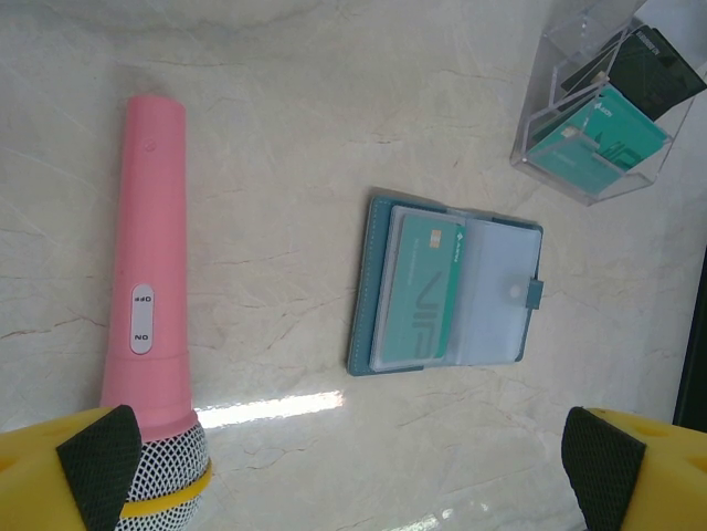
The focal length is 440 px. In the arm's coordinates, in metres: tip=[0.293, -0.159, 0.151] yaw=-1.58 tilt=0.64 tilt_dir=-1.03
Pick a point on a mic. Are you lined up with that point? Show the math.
Mic: pixel (146, 376)
Going straight down, the gripper lands at: (196, 311)
Error right in the image ≈ -0.028 m
Error up in the image ≈ -0.015 m
Image right, in the arm's axes = (cos(yaw), sin(yaw)) = (cos(-1.58), sin(-1.58)) = (-0.009, -1.000)
Image up, in the arm's axes = (-sin(yaw), cos(yaw)) = (1.000, -0.009)
Move = error right × image right + error up × image up = -0.028 × (-0.009, -1.000) + (-0.015) × (1.000, -0.009) = (-0.015, 0.028) m
Goal = tip + move = (0.293, -0.159) + (-0.015, 0.028) = (0.278, -0.131) m
Distance to move = √((-0.015)² + 0.028²) = 0.032 m
Lined up (within 0.02 m)? 0.032 ≥ 0.02, so no
